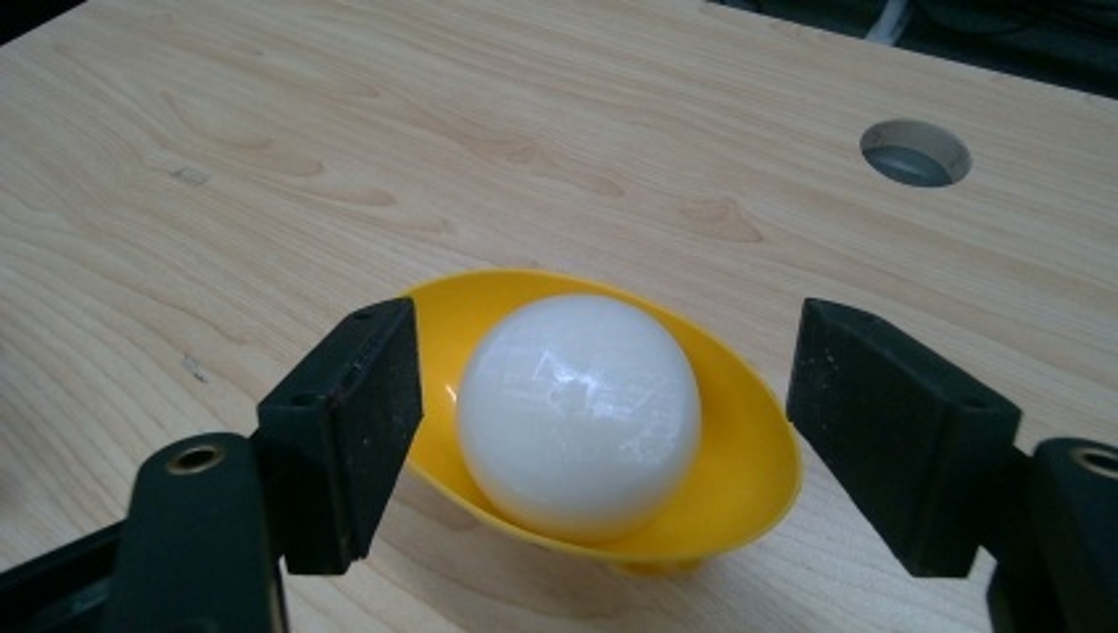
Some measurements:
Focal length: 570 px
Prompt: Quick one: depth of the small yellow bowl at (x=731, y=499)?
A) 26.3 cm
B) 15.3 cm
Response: B

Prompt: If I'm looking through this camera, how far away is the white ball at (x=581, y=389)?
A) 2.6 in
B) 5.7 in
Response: B

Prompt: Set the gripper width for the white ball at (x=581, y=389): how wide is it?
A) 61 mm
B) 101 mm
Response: A

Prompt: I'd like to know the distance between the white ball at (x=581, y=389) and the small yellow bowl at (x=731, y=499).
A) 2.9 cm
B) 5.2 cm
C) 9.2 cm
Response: B

